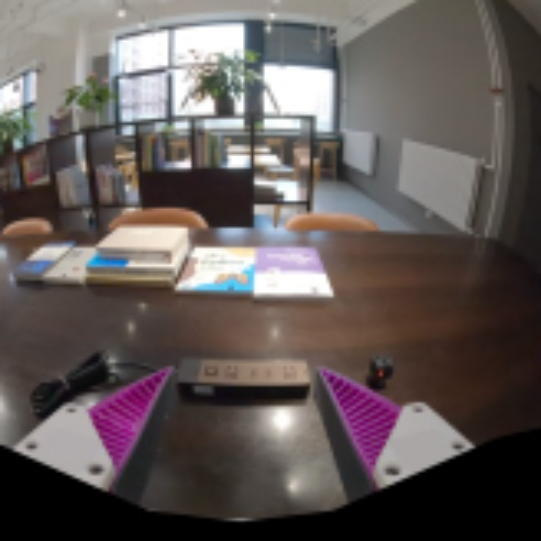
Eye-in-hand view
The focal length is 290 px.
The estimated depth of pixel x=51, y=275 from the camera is 0.69 m.
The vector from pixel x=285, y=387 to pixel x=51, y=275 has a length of 0.75 m.
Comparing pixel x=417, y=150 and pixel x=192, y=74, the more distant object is pixel x=417, y=150.
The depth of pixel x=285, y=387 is 0.44 m.
